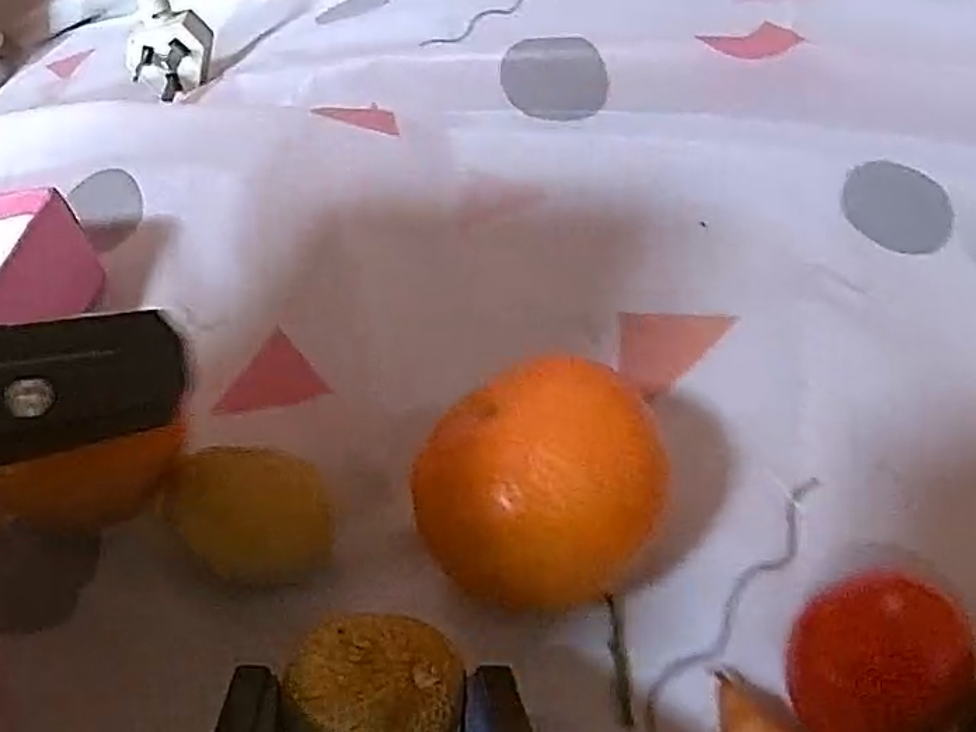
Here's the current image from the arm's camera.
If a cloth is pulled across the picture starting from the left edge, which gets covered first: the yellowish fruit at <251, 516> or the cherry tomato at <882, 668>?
The yellowish fruit.
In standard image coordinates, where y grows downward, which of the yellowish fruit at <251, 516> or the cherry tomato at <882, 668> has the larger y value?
The cherry tomato.
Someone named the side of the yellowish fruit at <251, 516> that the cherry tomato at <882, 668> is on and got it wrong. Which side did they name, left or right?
Left.
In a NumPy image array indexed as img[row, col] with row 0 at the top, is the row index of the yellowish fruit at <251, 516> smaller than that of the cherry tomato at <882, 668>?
Yes.
